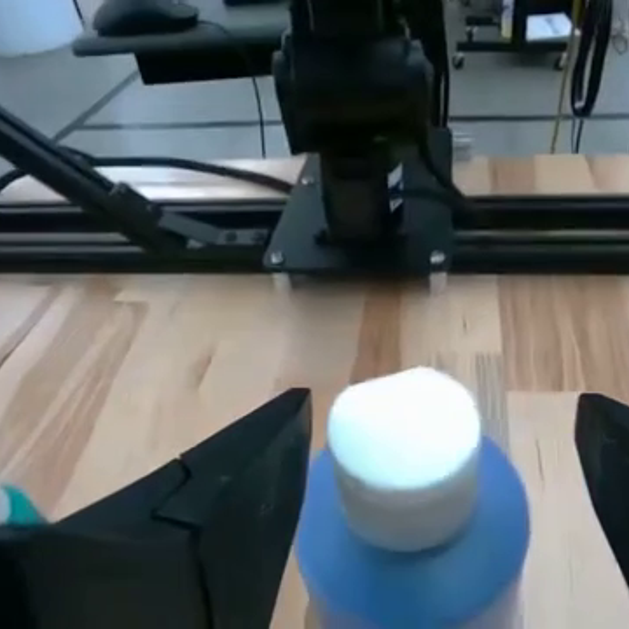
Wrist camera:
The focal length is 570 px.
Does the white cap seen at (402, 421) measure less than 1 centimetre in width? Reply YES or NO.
NO

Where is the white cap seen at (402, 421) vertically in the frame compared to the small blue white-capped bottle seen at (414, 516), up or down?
up

